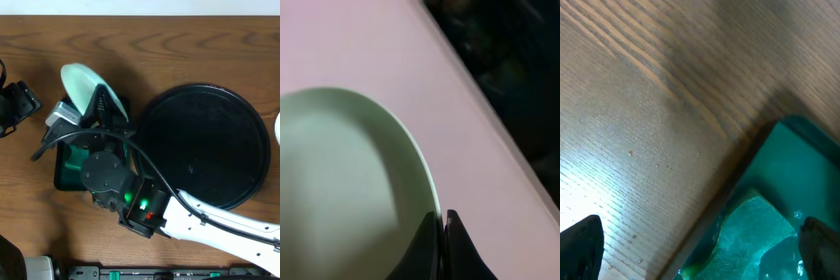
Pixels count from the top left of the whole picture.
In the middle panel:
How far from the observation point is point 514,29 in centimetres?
49.4

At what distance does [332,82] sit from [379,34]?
14.3 cm

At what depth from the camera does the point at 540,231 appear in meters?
0.567

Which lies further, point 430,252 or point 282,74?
point 282,74

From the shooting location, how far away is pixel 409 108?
535 millimetres

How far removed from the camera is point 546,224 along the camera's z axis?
560mm

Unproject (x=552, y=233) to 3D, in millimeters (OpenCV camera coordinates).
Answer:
(309, 218, 564)

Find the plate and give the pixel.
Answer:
[307,179]

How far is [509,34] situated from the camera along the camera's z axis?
0.497 m

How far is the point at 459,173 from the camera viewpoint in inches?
22.02

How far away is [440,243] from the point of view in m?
0.078

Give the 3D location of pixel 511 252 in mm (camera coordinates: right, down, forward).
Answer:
(223, 275, 597)

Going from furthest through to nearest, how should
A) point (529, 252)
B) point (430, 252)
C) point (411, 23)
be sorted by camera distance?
point (529, 252) → point (411, 23) → point (430, 252)

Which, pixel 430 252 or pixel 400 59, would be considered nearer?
pixel 430 252

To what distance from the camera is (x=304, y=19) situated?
0.517m

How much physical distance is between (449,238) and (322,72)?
545 mm

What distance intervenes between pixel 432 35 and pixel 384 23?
0.098 m

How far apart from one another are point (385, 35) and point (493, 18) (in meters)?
0.218
